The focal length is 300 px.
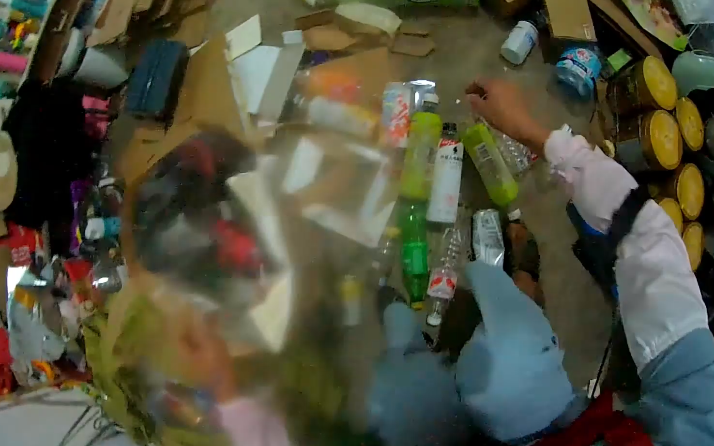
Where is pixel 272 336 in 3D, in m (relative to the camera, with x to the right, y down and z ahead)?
(-0.086, 0.115, 0.279)

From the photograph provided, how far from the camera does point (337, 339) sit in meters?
0.666

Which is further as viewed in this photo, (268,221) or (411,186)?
(411,186)

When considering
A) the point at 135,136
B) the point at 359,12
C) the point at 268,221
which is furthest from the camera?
the point at 135,136

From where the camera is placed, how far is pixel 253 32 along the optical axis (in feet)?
2.322

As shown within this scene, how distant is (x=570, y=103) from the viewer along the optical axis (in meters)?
0.534

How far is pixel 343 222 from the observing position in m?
0.661

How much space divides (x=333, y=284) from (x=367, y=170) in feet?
0.867

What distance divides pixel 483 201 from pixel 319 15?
1.999ft

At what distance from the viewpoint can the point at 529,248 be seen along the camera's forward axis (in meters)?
0.582

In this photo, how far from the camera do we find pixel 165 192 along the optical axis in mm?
372

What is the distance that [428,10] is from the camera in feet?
1.843

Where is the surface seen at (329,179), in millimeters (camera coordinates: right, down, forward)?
(-61, -97, 655)

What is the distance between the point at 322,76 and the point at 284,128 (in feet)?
0.520

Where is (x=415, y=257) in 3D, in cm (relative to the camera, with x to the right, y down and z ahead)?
(12.6, 7.5, 63.1)

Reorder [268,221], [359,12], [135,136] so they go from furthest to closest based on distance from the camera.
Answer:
[135,136] > [359,12] > [268,221]

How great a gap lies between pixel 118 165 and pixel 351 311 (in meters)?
1.117

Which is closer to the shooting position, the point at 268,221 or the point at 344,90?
the point at 268,221

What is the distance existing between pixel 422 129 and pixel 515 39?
321 millimetres

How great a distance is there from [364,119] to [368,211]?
200mm

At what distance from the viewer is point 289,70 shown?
655 mm

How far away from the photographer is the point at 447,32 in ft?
1.892
